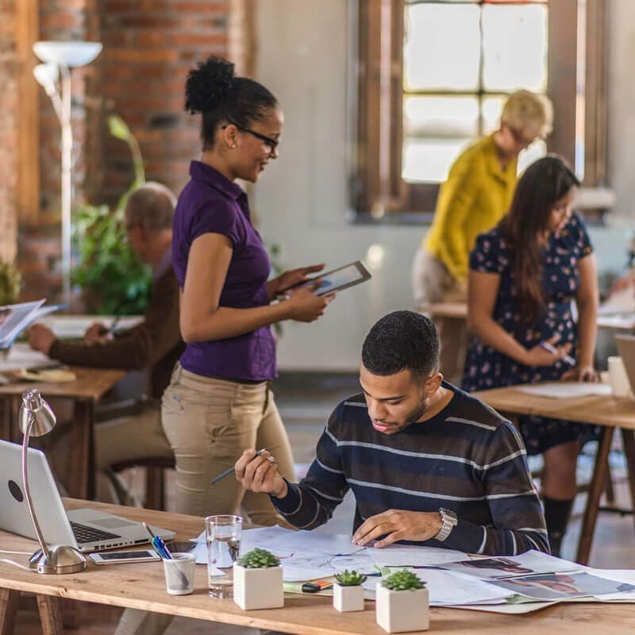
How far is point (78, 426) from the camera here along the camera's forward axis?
531 centimetres

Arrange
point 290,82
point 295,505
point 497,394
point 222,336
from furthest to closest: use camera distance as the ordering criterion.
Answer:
1. point 290,82
2. point 497,394
3. point 222,336
4. point 295,505

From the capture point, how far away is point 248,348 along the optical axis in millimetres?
4215

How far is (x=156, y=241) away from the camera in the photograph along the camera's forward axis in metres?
5.66

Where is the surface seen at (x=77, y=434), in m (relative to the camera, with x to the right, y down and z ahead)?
(-0.69, 0.34, 5.32)

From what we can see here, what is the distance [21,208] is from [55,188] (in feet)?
1.15

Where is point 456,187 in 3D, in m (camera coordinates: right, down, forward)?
(0.62, -0.58, 8.28)

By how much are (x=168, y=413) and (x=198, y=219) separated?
0.47 metres

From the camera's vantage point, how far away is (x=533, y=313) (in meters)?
5.64

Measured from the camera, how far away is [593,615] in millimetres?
2588

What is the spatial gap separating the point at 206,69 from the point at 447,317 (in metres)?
4.35

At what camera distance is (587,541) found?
18.0ft

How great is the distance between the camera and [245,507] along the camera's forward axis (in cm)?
443

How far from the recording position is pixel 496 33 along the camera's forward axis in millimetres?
10730

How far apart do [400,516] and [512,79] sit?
8.08 meters

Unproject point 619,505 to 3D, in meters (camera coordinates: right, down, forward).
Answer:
(1.21, 0.75, 7.36)

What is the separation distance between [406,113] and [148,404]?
5588mm

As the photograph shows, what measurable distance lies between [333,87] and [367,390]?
775 cm

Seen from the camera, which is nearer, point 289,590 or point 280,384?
point 289,590

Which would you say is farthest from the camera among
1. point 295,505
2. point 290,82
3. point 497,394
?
point 290,82

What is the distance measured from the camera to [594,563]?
6.08 metres

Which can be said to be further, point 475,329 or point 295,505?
point 475,329

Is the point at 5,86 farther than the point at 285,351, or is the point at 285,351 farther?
the point at 285,351
